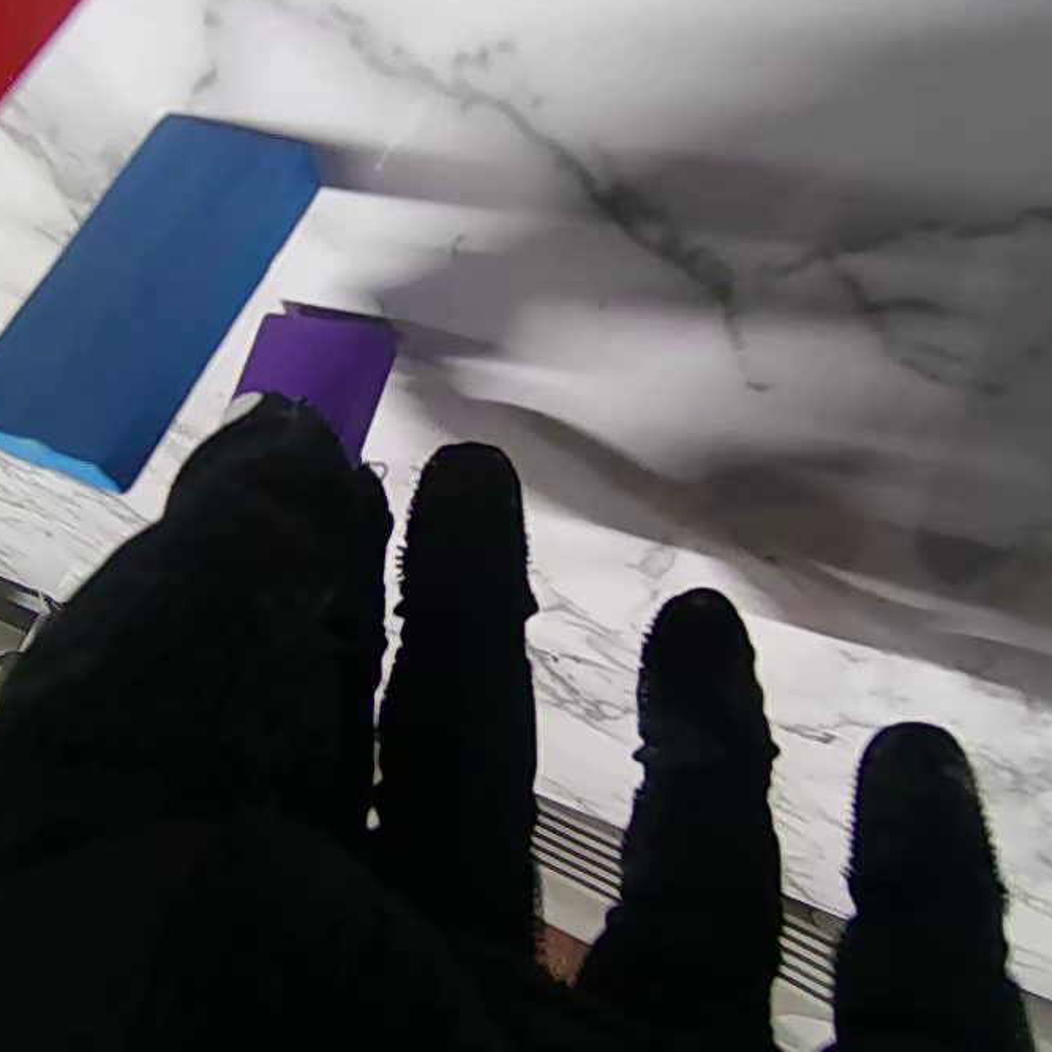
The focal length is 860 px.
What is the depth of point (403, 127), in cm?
8.7
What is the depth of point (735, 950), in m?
0.115
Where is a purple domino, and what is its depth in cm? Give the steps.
Location: (323, 354)
Edges: (253, 348), (381, 394)
Size in pixels = √((381 − 253)² + (394 − 348)²) = 136 px
Actual size ≈ 1.9 cm
Distance from the camera = focal length × actual size ÷ size in pixels = 860 × 1.9 ÷ 136 = 12.0 cm
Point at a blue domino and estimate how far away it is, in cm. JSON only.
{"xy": [70, 398], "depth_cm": 8.5}
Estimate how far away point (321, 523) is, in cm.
8.4
